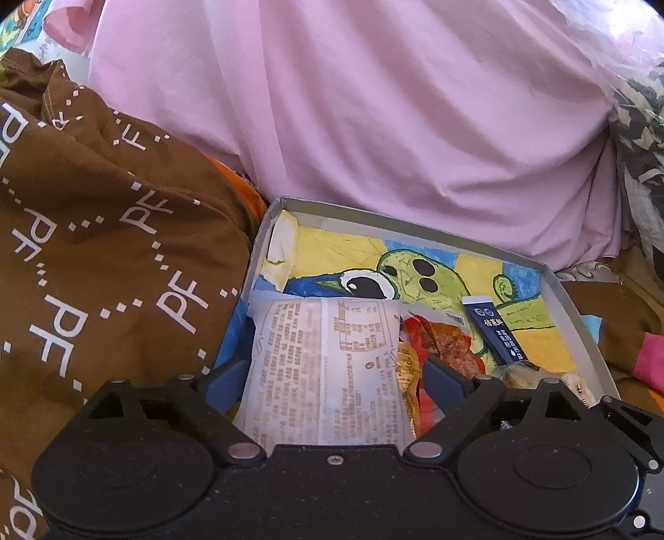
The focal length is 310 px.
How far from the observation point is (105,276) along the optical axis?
4.91 inches

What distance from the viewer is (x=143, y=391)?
0.082 meters

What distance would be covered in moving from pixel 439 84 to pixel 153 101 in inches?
12.15

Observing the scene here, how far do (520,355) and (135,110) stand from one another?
1.457ft

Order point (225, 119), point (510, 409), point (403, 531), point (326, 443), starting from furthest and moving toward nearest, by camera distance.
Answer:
point (225, 119) → point (326, 443) → point (510, 409) → point (403, 531)

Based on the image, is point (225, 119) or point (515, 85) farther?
point (515, 85)

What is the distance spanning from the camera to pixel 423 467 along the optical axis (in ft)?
0.181

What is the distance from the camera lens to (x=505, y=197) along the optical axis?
0.352 metres

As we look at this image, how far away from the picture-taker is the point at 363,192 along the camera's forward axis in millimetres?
324

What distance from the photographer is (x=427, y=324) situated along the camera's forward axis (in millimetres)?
229

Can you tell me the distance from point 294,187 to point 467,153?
209 millimetres

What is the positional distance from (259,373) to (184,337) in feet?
0.142

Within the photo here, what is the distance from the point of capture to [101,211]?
129 millimetres

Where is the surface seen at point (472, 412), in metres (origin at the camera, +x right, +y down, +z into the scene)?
(0.037, 0.035, 0.074)

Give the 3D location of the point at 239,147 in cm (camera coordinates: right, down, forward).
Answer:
(-9.3, -13.4, 26.9)

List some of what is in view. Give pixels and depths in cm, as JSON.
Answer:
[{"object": "shallow grey box", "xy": [568, 319], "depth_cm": 29.3}, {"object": "white printed packet", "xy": [324, 370], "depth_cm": 14.8}]

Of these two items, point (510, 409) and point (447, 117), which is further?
point (447, 117)

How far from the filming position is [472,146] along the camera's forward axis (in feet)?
1.044
